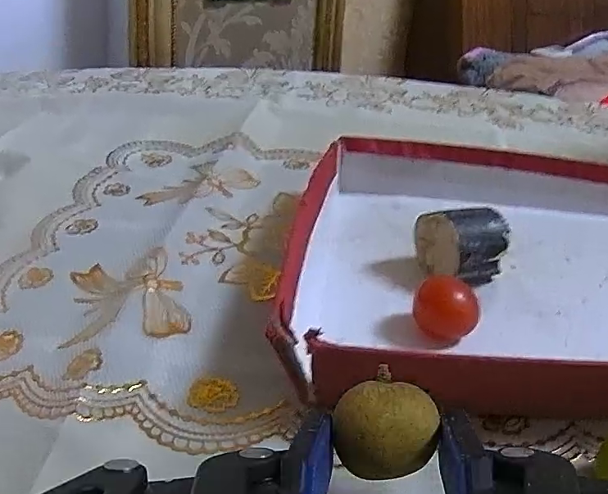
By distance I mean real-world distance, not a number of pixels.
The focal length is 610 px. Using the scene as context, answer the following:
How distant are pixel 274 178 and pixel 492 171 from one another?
137mm

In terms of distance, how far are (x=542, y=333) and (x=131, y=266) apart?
19.8cm

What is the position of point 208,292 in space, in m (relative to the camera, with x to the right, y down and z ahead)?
(-0.044, 0.020, 0.278)

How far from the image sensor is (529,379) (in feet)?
0.63

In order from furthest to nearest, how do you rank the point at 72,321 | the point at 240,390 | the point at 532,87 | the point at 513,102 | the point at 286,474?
the point at 532,87
the point at 513,102
the point at 72,321
the point at 240,390
the point at 286,474

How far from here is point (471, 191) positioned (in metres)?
0.36

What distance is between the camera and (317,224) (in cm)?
29.9

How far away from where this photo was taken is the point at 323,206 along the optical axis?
1.051 ft

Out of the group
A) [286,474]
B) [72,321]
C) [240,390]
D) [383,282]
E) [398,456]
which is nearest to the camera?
[286,474]

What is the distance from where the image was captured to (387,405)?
0.14 m

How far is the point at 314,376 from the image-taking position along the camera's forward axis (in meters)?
0.20

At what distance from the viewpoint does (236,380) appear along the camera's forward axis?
22.9cm

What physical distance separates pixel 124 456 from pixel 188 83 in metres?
0.49

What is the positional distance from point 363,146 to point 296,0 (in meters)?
0.77

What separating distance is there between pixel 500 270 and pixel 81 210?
0.24m

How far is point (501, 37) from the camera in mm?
1265

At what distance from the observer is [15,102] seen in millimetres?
561

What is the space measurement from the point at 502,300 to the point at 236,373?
0.13 metres

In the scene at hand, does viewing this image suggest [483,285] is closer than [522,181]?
Yes

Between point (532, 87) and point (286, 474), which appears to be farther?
point (532, 87)

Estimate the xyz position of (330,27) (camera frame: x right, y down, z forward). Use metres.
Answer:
(0.042, -0.408, 1.093)

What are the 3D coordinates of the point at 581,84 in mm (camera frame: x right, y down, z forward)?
(525, -320, 1070)

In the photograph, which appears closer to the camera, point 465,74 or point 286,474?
point 286,474
